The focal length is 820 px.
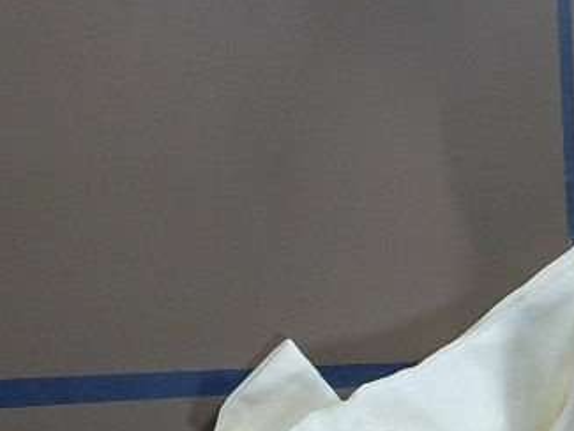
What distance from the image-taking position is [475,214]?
0.399 metres

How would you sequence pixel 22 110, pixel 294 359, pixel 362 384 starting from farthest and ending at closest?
pixel 362 384, pixel 294 359, pixel 22 110

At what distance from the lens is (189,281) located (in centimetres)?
31.8

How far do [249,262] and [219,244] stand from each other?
1.5 cm

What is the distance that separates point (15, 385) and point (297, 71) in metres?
0.172

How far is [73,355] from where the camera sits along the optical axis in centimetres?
29.1

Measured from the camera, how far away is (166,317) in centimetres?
31.2

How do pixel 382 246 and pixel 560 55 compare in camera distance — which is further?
pixel 560 55

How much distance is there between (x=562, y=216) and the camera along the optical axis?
43.0 cm

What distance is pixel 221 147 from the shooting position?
330 mm

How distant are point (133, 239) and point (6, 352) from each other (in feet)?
0.205

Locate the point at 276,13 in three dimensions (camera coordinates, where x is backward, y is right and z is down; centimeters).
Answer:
(-34.9, -0.5, -8.5)

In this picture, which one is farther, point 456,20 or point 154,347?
point 456,20

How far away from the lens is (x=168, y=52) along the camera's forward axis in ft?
1.053

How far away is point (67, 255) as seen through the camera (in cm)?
29.3

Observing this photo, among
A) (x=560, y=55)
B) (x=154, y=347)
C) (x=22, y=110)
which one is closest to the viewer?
(x=22, y=110)

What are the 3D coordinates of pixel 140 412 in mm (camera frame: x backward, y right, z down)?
(-304, -55, 74)

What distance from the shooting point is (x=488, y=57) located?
0.411 meters

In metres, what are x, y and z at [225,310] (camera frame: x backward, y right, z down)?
(-0.326, -0.025, 0.038)

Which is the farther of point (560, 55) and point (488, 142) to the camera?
point (560, 55)

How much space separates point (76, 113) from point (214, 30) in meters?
0.070

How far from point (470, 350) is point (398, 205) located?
2.87 inches

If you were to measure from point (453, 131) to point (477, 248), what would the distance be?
0.184 ft
